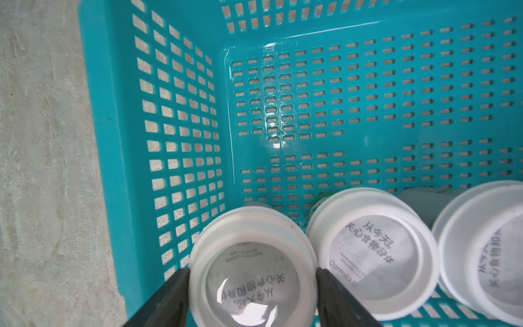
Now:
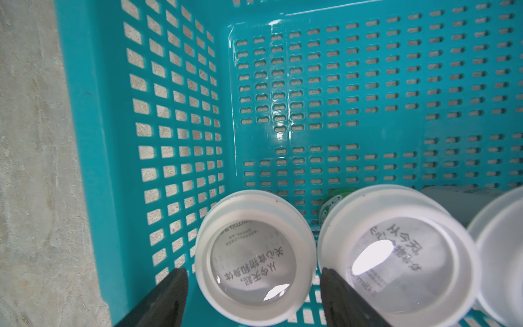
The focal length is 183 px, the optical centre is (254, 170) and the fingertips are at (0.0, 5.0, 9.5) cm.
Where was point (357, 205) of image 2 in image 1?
[336, 205]
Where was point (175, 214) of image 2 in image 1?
[180, 219]
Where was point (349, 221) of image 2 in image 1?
[330, 219]
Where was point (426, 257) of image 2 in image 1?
[397, 250]
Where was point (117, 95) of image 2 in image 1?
[132, 119]
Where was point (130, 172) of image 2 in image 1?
[142, 183]
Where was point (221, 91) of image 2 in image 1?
[219, 106]
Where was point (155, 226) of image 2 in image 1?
[163, 229]
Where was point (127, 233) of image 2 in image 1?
[141, 234]
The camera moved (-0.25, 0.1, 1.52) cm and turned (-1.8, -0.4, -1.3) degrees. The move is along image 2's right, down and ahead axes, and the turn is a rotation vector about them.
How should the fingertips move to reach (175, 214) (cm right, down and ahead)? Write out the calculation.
Match in image 1: (180, 219)
Lens distortion: small
Corrected for the turn = (180, 219) rotated by (1.8, 0.4, 1.3) degrees = (181, 211)
Parallax in x = 181 - 175 = 6 px, too small to triangulate
Estimated depth ≈ 11.0 cm
Right of the camera ≈ -4.7 cm
Down from the camera ≈ 2.5 cm
Offset = (right, down, depth) - fingertips = (-4.7, 2.5, 11.0) - (0.0, 5.0, 9.5) = (-4.7, -2.5, 1.5) cm
Between the fingers? no
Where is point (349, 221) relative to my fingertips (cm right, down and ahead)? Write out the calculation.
Match in image 1: (330, 219)
Lens distortion: small
Corrected for the turn = (330, 219) rotated by (1.8, 0.4, 1.3) degrees = (330, 215)
Parallax in x = 330 - 349 = -19 px
Pixels from centre = 330 - 254 = 76 px
Depth = (focal length × move right - pixels from centre × move ahead) / parallax = (183 × (-0.25) - 76 × 1.52) / (-19) = (-45.75 - 115.52) / (-19) = -161.27 / (-19) = 8.5 cm
Right of the camera ≈ 4.4 cm
Down from the camera ≈ 2.2 cm
Offset = (right, down, depth) - fingertips = (4.4, 2.2, 8.5) - (0.0, 5.0, 9.5) = (4.4, -2.8, -1.0) cm
Between the fingers? no
